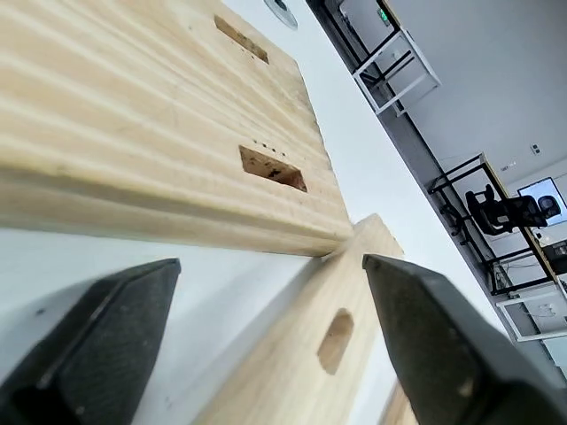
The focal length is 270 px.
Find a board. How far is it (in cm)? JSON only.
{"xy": [299, 376], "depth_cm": 9.8}
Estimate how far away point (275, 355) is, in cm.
9.7
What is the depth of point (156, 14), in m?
0.125
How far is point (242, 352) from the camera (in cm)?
10.8
